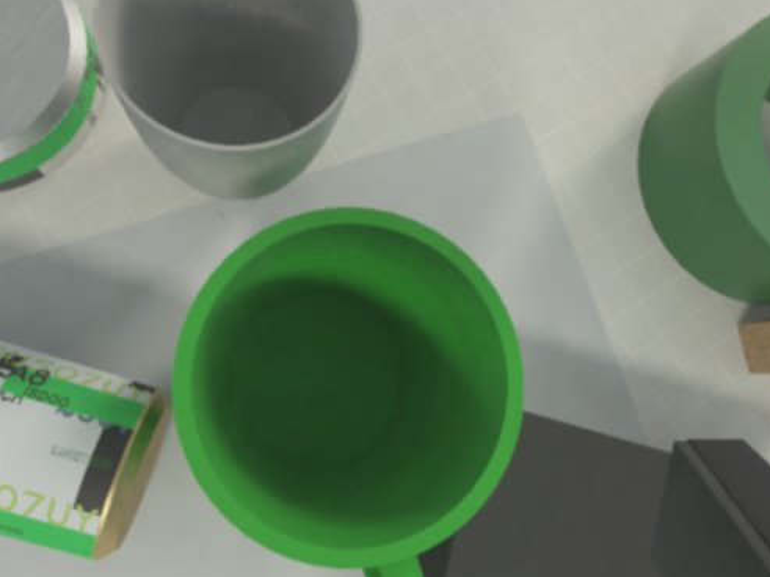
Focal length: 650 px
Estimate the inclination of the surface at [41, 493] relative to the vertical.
roughly 74 degrees

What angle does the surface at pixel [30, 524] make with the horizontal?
roughly 41 degrees

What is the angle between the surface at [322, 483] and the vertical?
roughly 7 degrees

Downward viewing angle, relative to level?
roughly 76 degrees

